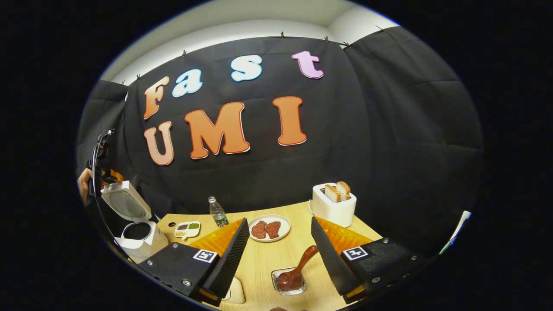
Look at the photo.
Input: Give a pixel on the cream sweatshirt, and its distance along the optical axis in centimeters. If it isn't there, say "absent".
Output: absent
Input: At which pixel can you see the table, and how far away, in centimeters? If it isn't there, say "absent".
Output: column 264, row 258, 38.3 cm
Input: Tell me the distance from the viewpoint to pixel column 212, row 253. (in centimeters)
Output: 6.6 cm
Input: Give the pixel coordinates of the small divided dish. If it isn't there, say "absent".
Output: column 186, row 227
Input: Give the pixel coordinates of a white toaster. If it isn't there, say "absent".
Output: column 333, row 207
